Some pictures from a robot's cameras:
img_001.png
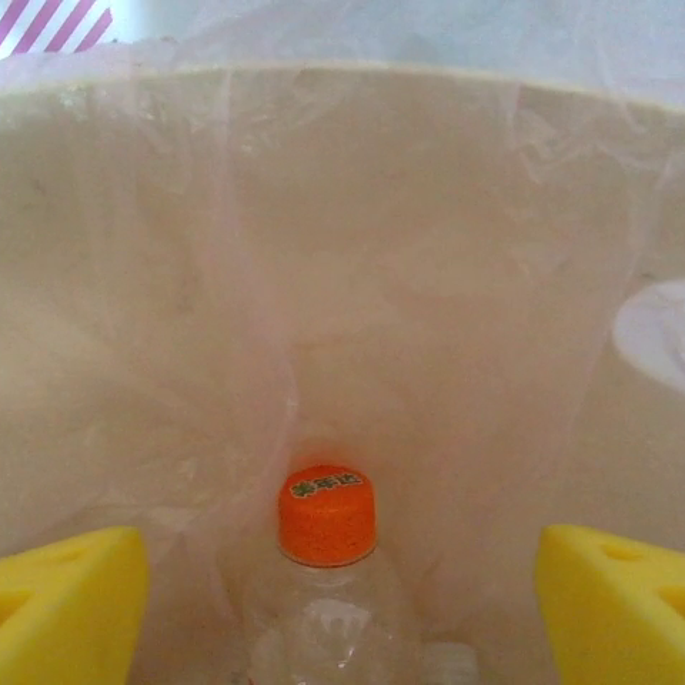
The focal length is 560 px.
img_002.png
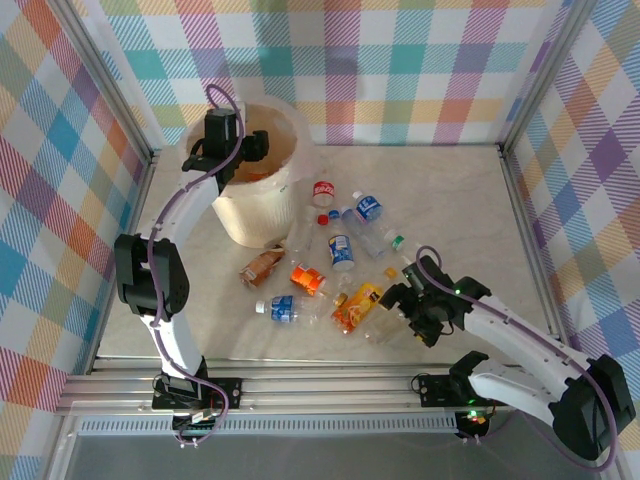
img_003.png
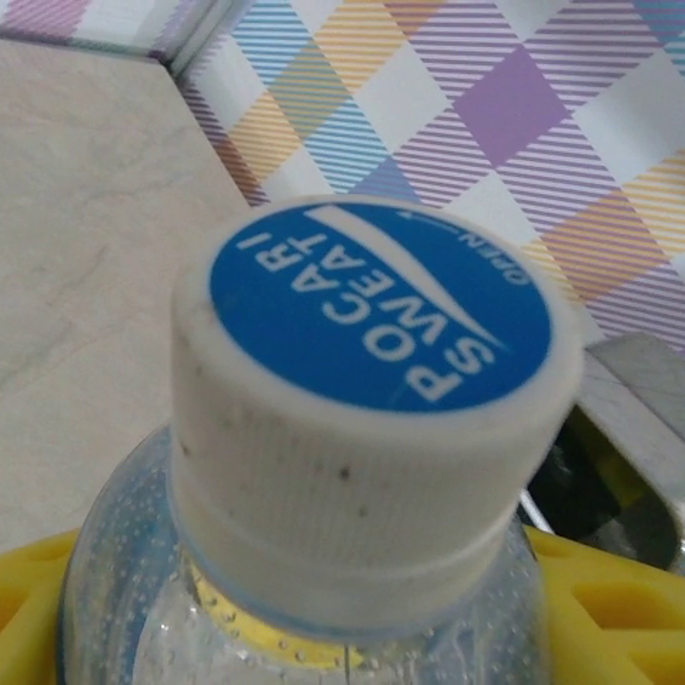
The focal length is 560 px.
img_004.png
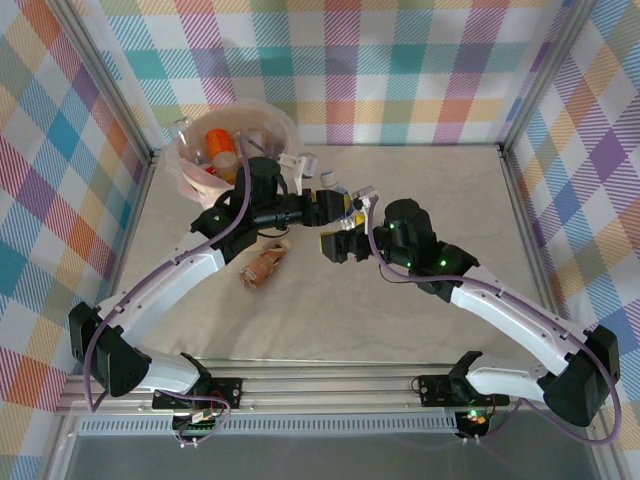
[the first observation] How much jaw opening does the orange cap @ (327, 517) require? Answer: The orange cap @ (327, 517): about 2.9 cm.
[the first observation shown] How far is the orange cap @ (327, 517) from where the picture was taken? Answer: Depth: 16.4 cm.
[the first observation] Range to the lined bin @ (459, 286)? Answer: 11.5 cm.
